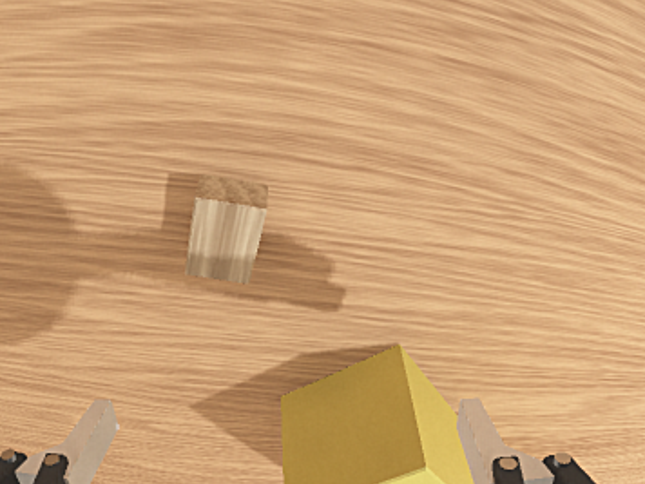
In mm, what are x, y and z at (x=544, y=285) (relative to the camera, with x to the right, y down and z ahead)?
(87, 16, 190)

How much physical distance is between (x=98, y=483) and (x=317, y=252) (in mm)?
215

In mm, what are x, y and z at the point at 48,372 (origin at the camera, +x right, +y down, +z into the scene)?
(-123, 55, 202)

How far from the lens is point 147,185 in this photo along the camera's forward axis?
15.2 cm

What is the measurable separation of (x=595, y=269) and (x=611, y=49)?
91 millimetres

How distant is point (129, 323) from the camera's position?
187 millimetres

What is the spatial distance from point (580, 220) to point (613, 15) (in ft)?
0.247

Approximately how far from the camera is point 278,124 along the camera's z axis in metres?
0.144

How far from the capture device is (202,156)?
14.8 cm

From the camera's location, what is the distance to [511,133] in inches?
5.88

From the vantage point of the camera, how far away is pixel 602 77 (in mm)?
138

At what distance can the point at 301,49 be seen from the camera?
13.1cm

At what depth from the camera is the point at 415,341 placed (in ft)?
0.670
